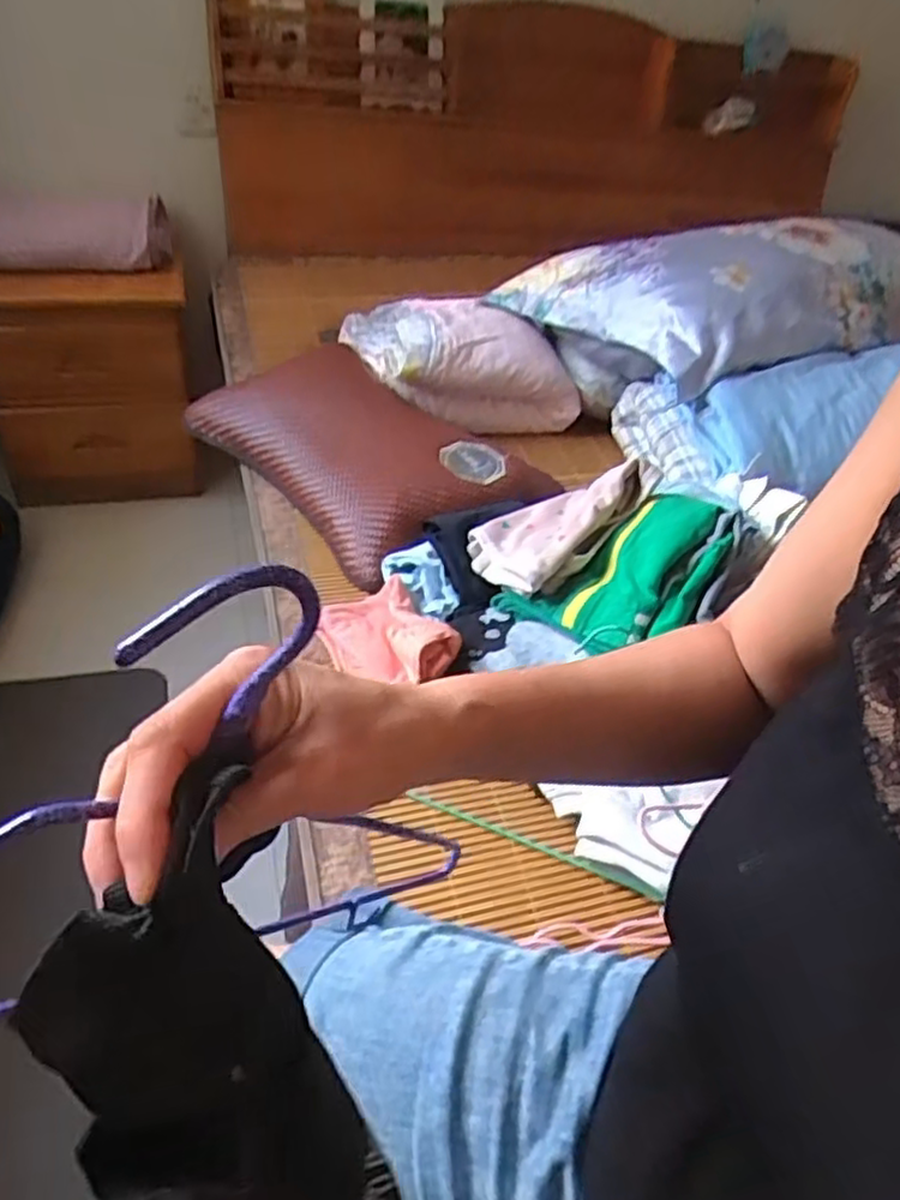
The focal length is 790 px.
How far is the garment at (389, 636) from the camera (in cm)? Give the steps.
Edges: (317, 635), (459, 635)
Actual size ≈ 14.4 cm
Size in pixels = 459 - 317 = 142 px
Depth = focal length × actual size / size in pixels = 790 × 14.4 / 142 = 80.1 cm
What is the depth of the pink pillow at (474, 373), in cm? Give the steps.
Edges: (349, 314), (579, 417)
Actual size ≈ 39.3 cm
Size in pixels = √((579 - 349)² + (417 - 314)²) = 252 px
Depth = focal length × actual size / size in pixels = 790 × 39.3 / 252 = 123.2 cm
